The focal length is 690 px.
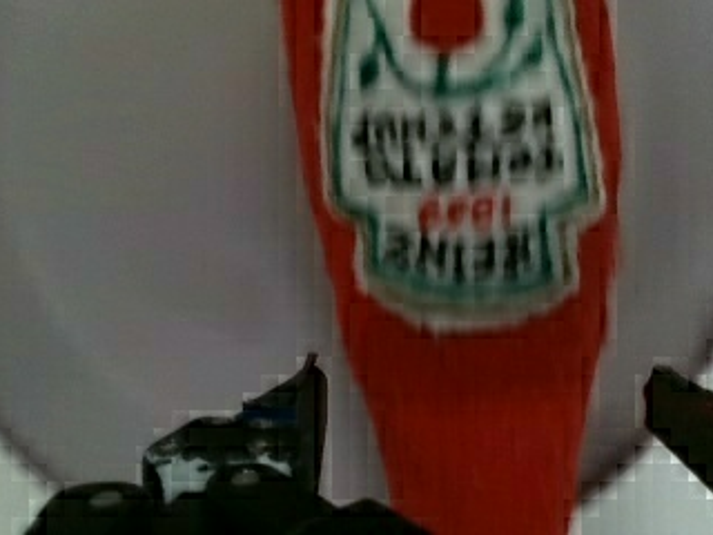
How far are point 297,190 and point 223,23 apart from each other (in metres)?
0.047

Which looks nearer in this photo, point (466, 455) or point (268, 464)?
point (268, 464)

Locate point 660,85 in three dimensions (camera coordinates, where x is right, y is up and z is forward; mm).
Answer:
(78, 47, 176)

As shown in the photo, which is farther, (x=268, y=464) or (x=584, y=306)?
(x=584, y=306)

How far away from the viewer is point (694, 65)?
17.6 cm

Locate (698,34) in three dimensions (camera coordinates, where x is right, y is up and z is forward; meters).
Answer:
(0.087, 0.059, 0.175)

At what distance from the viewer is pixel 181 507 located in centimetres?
10.2

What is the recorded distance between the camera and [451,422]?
164mm

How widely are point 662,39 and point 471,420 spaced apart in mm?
108

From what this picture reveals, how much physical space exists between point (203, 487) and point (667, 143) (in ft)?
0.468

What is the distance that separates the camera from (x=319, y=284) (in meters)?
0.188

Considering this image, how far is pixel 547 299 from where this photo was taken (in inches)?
6.35

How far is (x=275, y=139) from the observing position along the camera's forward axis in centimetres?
18.1

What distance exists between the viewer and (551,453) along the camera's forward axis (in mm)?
162

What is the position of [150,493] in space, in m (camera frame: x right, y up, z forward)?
(-0.030, -0.033, 0.102)

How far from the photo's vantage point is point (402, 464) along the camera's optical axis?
16.8cm

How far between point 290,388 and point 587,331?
0.238 feet

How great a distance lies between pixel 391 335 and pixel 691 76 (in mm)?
102

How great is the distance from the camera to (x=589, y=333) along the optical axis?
6.43 inches

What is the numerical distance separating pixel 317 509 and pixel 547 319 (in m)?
0.087

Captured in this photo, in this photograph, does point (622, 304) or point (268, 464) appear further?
point (622, 304)
